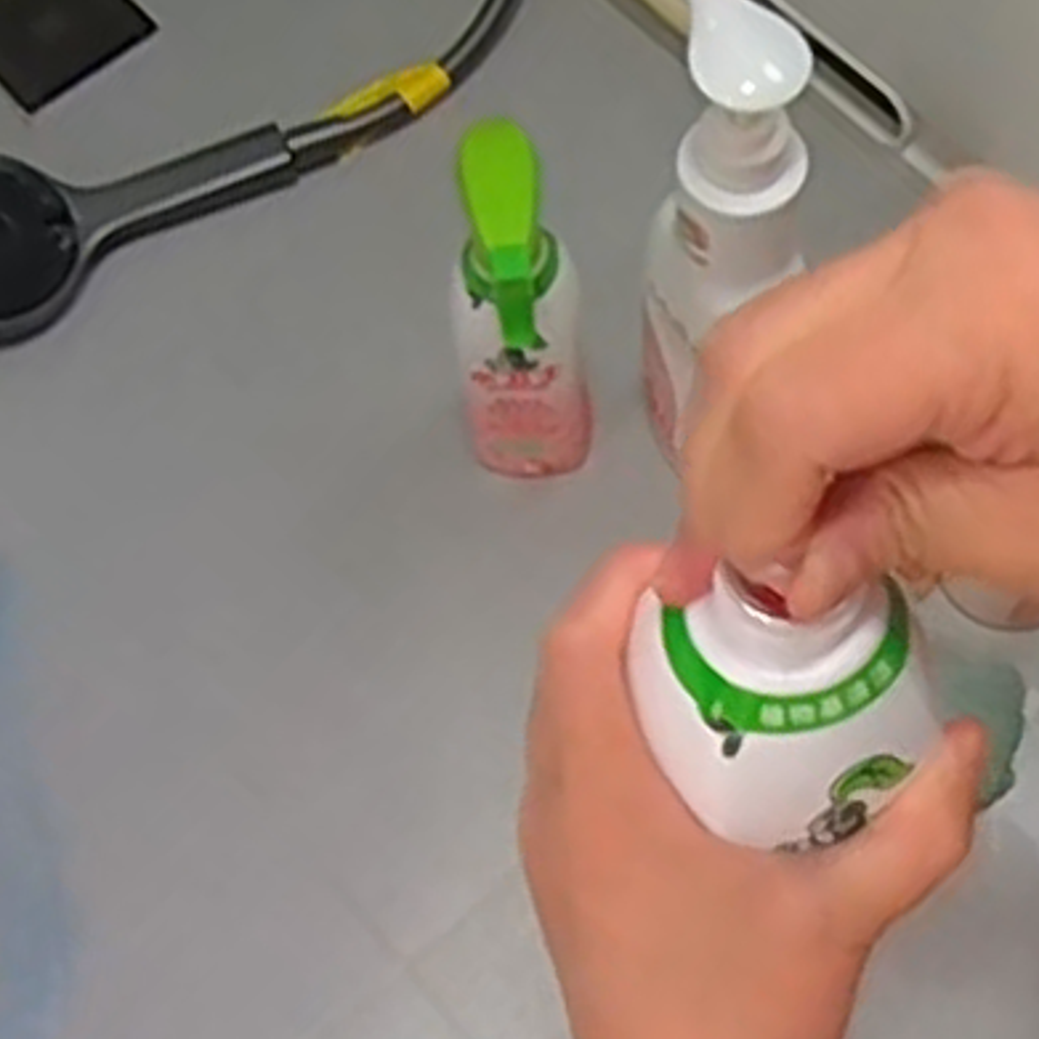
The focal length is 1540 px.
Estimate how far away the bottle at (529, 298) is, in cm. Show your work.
Endpoints: (493, 116), (533, 479)
Physical size ≈ 17.7 cm
Size in pixels = sqrt((533 - 493)^2 + (479 - 116)^2) = 365 px
Distance from the camera = focal length * physical size / size in pixels = 1540 * 17.7 / 365 = 74.7 cm
